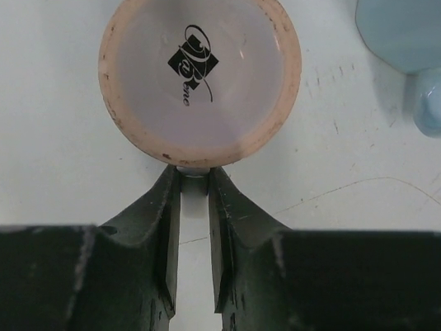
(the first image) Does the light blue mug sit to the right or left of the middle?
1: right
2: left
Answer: 1
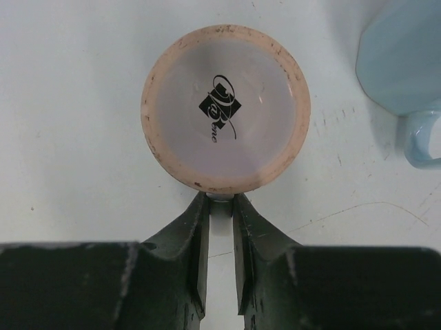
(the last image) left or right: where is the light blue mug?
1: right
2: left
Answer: 1
